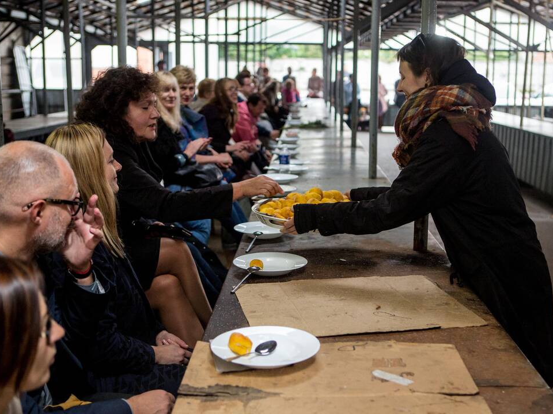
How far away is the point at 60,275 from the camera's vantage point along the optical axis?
1.99 meters

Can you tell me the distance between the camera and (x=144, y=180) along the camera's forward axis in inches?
119

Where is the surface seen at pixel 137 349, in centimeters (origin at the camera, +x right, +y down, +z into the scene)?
(-47, 49, 228)

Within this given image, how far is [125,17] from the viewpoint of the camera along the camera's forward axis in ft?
13.3

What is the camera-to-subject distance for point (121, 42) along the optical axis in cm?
388

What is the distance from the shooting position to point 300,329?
1764 mm

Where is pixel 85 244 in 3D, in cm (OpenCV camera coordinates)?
(-55, 11, 192)

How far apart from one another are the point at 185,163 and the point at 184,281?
1.90 m

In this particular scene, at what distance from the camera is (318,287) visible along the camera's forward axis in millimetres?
2147

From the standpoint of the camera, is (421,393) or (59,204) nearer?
(421,393)

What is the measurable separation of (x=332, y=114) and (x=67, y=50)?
8462 mm

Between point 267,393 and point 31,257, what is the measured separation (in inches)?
30.5

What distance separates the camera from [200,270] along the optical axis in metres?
3.42

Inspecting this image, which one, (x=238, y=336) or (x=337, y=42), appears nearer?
(x=238, y=336)

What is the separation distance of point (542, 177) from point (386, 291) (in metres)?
6.85

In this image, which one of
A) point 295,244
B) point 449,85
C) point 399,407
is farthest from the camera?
point 295,244

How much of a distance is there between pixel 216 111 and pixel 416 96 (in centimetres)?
449

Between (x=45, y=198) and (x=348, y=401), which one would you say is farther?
(x=45, y=198)

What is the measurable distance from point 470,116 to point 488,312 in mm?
666

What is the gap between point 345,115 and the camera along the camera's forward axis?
21.4 metres

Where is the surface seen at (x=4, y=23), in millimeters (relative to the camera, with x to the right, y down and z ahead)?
(-6991, -4727, 17108)

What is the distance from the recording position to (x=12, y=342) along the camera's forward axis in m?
1.05

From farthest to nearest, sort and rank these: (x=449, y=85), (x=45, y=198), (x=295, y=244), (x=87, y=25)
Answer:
(x=87, y=25)
(x=295, y=244)
(x=449, y=85)
(x=45, y=198)
